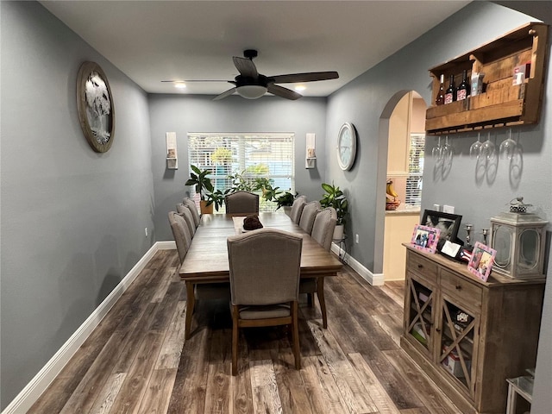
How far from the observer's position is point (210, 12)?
95.3 inches

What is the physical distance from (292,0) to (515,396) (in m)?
2.81

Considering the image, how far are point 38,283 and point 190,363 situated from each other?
1207 millimetres

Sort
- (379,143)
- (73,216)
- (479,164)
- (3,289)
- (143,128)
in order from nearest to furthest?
1. (3,289)
2. (479,164)
3. (73,216)
4. (379,143)
5. (143,128)

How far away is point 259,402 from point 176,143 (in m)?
4.50

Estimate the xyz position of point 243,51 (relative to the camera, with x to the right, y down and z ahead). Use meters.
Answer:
(-0.33, -1.60, 3.26)

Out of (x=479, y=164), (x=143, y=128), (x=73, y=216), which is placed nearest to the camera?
(x=479, y=164)

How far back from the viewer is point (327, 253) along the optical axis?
107 inches

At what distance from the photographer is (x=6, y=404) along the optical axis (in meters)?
1.82

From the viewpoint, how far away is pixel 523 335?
1.78 meters

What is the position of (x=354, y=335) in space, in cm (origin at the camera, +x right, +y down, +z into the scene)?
(70, 114, 282)

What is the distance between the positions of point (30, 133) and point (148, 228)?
3153 mm

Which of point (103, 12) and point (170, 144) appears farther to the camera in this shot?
point (170, 144)

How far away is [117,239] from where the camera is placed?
3.69 metres

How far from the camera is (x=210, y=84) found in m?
4.63

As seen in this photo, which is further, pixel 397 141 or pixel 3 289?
pixel 397 141

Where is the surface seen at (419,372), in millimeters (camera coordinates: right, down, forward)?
(1056, 1215, 2334)

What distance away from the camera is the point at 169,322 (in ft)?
10.1

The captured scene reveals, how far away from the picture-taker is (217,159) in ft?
18.9

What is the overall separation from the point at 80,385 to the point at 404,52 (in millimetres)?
3934

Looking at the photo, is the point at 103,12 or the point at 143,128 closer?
the point at 103,12

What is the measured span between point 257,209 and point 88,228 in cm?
248

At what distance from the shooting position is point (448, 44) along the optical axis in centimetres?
250
